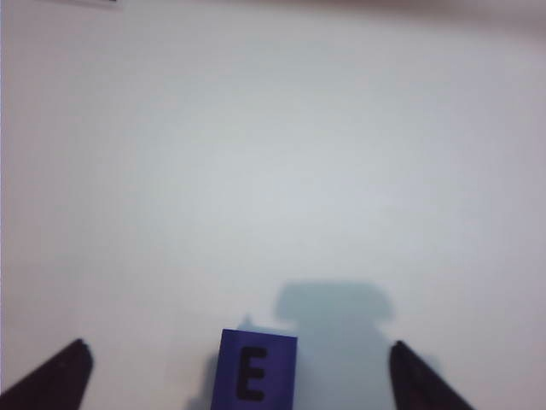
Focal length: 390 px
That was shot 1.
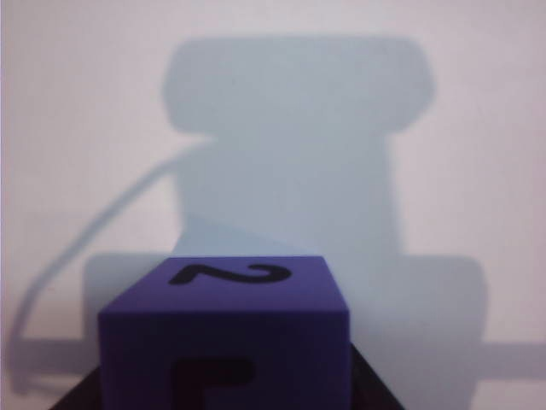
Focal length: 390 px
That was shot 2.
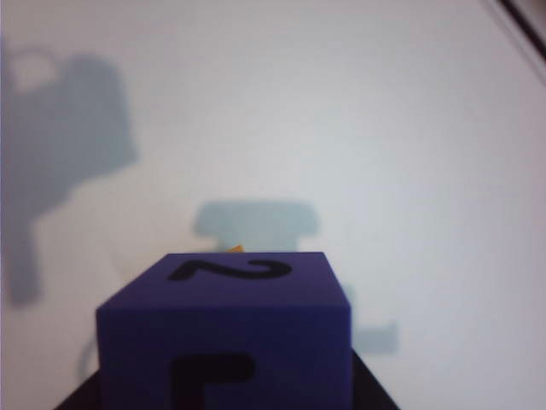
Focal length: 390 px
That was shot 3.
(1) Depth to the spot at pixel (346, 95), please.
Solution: 32.7 cm
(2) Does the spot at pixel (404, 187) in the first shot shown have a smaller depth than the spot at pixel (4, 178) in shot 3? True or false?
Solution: false
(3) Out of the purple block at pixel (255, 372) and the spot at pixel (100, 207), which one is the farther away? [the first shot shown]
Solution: the spot at pixel (100, 207)
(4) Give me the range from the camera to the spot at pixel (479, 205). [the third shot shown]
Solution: 32.2 cm
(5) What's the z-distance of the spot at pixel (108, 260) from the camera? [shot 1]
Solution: 34.1 cm
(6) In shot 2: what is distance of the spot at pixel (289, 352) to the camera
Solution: 8.0 cm
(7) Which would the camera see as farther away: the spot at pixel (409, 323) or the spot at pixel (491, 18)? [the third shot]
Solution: the spot at pixel (491, 18)
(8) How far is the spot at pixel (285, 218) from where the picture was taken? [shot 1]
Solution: 35.6 cm
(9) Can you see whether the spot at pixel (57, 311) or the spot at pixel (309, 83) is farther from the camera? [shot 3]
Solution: the spot at pixel (309, 83)
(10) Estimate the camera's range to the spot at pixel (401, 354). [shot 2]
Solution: 13.7 cm
